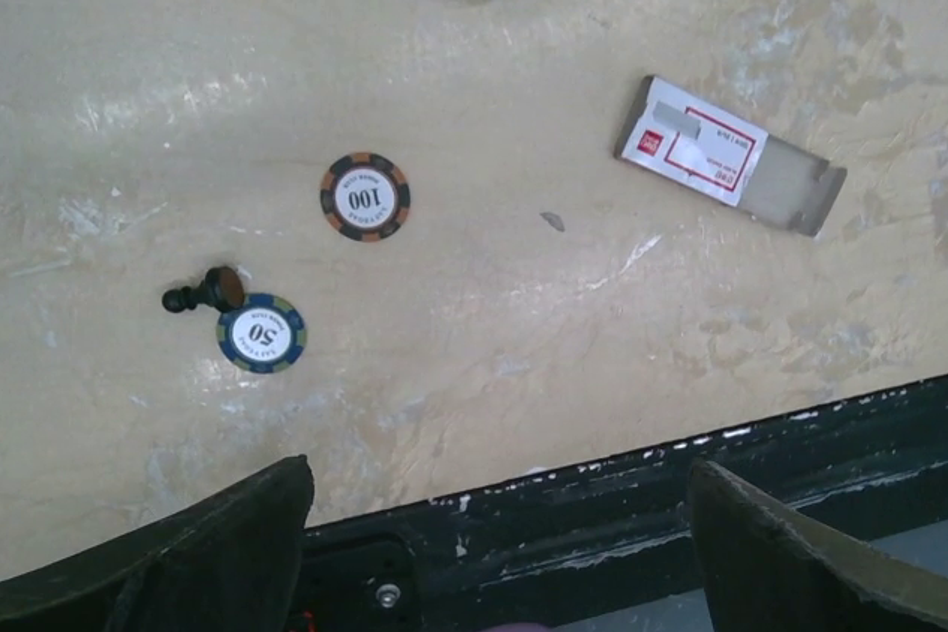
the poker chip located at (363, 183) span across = 39 mm.
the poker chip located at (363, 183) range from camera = 290 mm.
